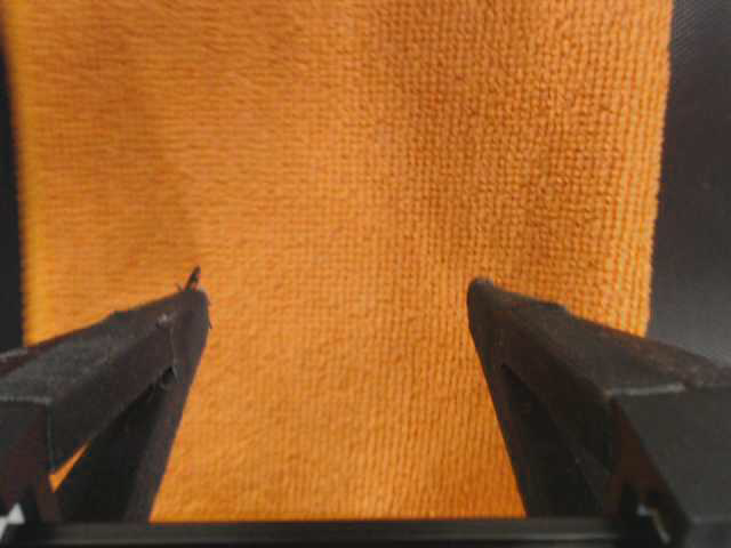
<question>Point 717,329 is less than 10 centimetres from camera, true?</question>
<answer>no</answer>
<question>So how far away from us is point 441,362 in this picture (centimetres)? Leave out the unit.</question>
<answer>18.0</answer>
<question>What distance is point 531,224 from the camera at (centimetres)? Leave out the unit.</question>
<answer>17.4</answer>
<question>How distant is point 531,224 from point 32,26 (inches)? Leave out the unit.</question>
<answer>5.0</answer>
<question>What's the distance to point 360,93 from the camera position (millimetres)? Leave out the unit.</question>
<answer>171</answer>
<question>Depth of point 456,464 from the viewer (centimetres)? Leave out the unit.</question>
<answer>18.3</answer>
